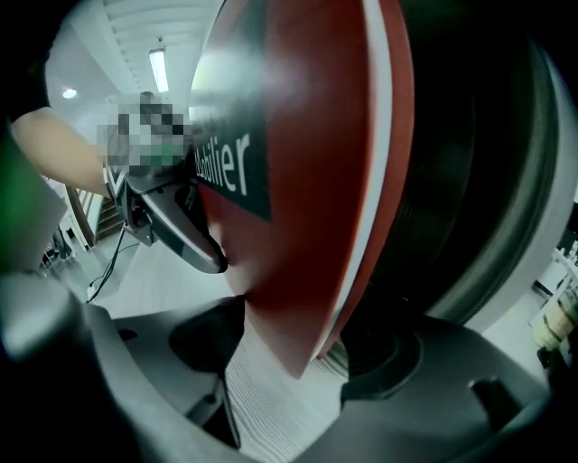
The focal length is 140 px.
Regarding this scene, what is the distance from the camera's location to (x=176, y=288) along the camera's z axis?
20.7 cm

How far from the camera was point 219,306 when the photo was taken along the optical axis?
66 mm

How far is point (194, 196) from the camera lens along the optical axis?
0.146 m

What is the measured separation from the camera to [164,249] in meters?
0.314

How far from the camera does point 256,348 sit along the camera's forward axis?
13.5 cm

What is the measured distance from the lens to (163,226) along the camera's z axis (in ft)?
0.292

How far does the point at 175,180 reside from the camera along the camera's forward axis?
0.389 feet

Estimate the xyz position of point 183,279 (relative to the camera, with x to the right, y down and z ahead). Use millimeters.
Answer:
(-218, 99, 226)

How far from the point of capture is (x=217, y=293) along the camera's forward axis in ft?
0.674

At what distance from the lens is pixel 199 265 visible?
103 mm
